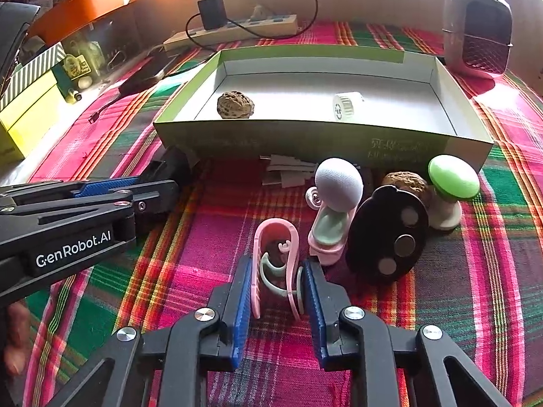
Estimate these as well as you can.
Prompt: In the image, is the walnut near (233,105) down or up with respect to the green disc?
(1) up
(2) down
Response: 1

Prompt: To end up at the walnut, should the green disc be nudged left or right?
(1) left
(2) right
Response: 1

Prompt: In relation to the pink clip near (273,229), is the green disc right or left in the image?
(1) right
(2) left
Response: 1

Prompt: The walnut is the target. Which way does the white cap near (339,185) have to move in the image to reach it, right or left?
(1) left
(2) right
Response: 1

